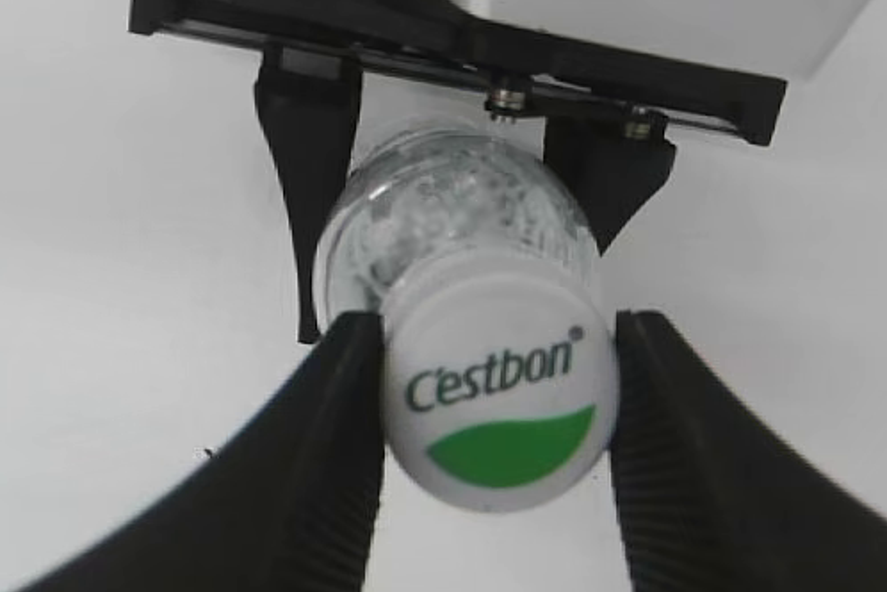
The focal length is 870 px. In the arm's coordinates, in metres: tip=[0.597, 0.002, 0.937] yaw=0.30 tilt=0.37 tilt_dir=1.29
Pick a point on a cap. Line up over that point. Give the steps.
Cap: pixel (501, 400)
Where the gripper would land: (502, 381)
Offset right in the picture ≈ -0.004 m
Offset up in the picture ≈ 0.002 m
Picture right, in the arm's axes = (cos(yaw), sin(yaw)) = (cos(0.30), sin(0.30)) = (0.955, 0.296)
Picture up, in the arm's axes = (-sin(yaw), cos(yaw)) = (-0.296, 0.955)
Move = offset right × picture right + offset up × picture up = -0.004 × (0.955, 0.296) + 0.002 × (-0.296, 0.955) = (-0.004, 0.001) m
Goal = tip + move = (0.597, 0.002) + (-0.004, 0.001) = (0.593, 0.003) m
Length of the move = √((-0.004)² + 0.001²) = 0.004 m
Already lined up (within 0.02 m)? 0.004 < 0.02, so yes
